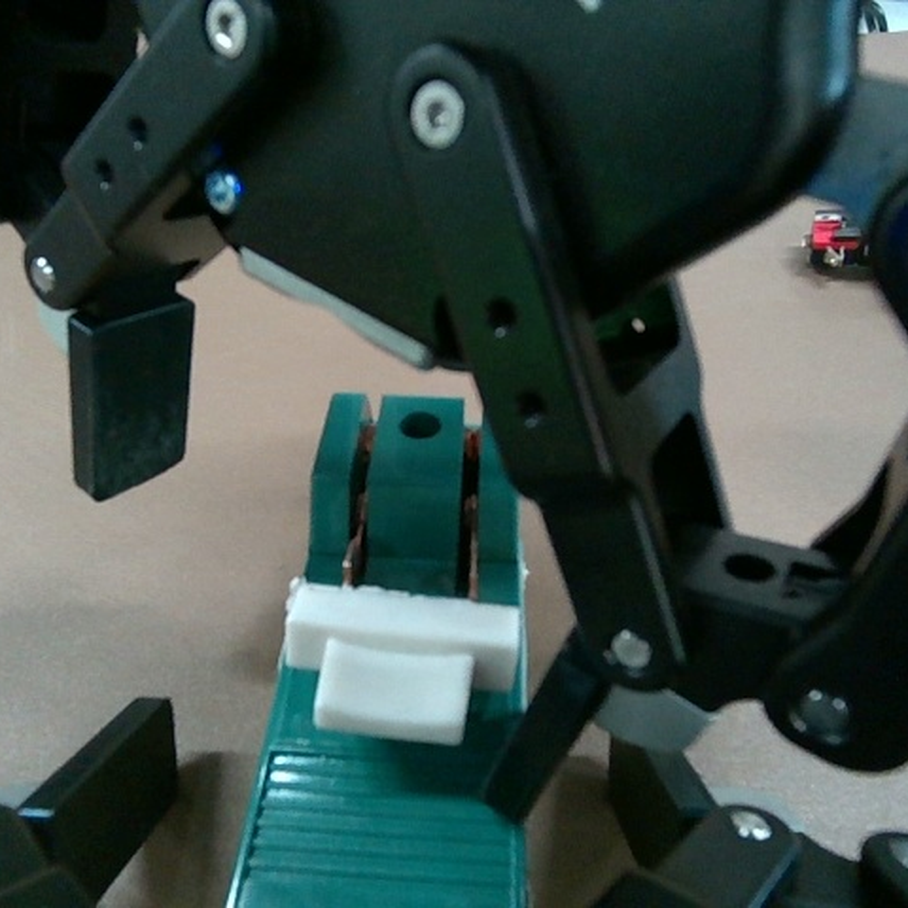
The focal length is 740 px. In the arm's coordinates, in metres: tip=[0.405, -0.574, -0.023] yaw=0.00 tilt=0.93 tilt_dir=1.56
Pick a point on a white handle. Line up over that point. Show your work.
White handle: pixel (400, 663)
Spot straight below the gripper: (393, 739)
Offset right in the image ≈ 0.004 m
Offset up in the image ≈ -0.017 m (as if seen from straight overhead; perspective puts the point's pixel above the landing spot)
Image right, in the arm's axes = (cos(yaw), sin(yaw)) = (cos(0.00), sin(0.00)) = (1.000, 0.000)
Image up, in the arm's axes = (-sin(yaw), cos(yaw)) = (0.000, 1.000)
Move = offset right × image right + offset up × image up = 0.004 × (1.000, 0.000) + (-0.017) × (0.000, 1.000) = (0.004, -0.017) m
Target = tip + move = (0.405, -0.574) + (0.004, -0.017) = (0.409, -0.591) m
Length of the move = √(0.004² + (-0.017)²) = 0.017 m
Lined up before moving (within 0.02 m)? 0.017 < 0.02, so yes
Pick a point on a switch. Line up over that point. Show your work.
Switch: pixel (386, 833)
Spot straight below the gripper: (393, 739)
Offset right in the image ≈ 0.002 m
Offset up in the image ≈ -0.038 m
Image right, in the arm's axes = (cos(yaw), sin(yaw)) = (cos(0.00), sin(0.00)) = (1.000, 0.000)
Image up, in the arm's axes = (-sin(yaw), cos(yaw)) = (0.000, 1.000)
Move = offset right × image right + offset up × image up = 0.002 × (1.000, 0.000) + (-0.038) × (0.000, 1.000) = (0.002, -0.038) m
Target = tip + move = (0.405, -0.574) + (0.002, -0.038) = (0.407, -0.612) m
Length of the move = √(0.002² + (-0.038)²) = 0.038 m
Lined up before moving (within 0.02 m)? 0.038 ≥ 0.02, so no
